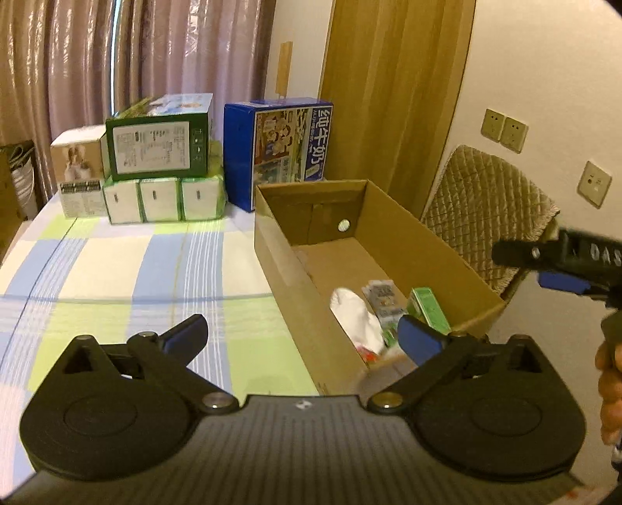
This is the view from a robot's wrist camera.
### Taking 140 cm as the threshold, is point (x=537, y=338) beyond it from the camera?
no

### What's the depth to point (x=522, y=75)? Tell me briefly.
Estimated at 54.6 cm.

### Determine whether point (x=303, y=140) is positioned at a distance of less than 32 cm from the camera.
no

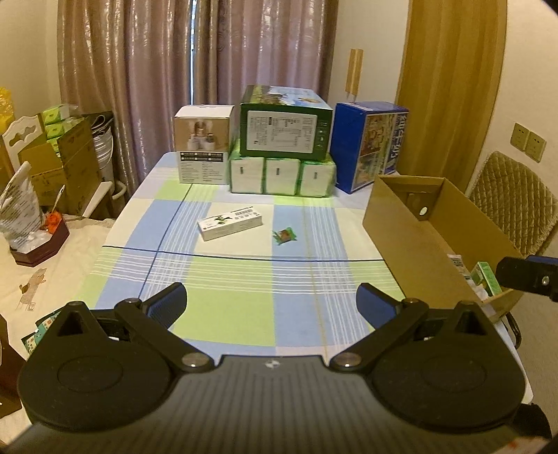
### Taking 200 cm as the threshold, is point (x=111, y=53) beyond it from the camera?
no

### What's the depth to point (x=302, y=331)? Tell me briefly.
Estimated at 35.8 cm.

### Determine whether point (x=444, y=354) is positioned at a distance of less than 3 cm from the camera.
no

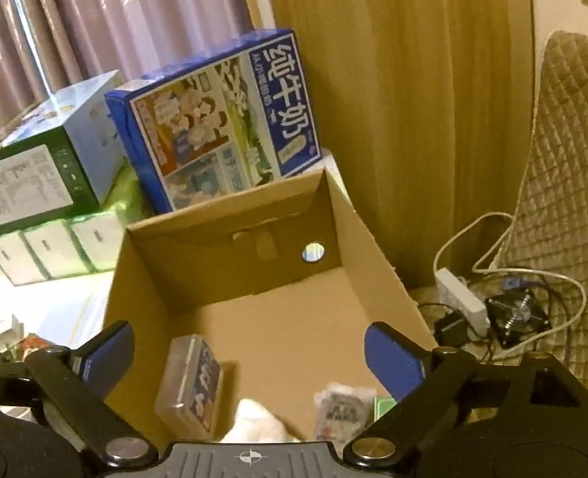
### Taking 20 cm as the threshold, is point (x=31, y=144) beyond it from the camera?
yes

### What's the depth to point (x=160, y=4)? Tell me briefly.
Estimated at 124.1 cm.

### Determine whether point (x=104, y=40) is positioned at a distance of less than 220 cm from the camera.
yes

